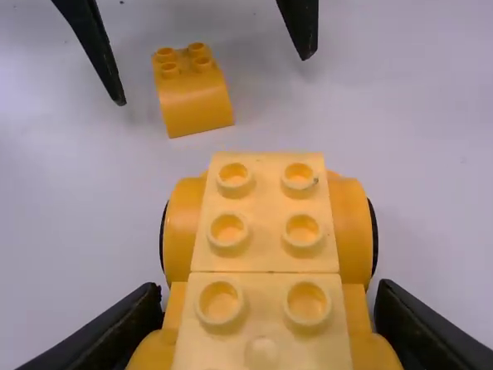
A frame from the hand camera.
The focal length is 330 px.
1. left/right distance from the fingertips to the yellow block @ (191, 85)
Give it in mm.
left by 36 mm
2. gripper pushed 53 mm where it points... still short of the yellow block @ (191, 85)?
yes
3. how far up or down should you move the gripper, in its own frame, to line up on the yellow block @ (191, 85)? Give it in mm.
up by 47 mm
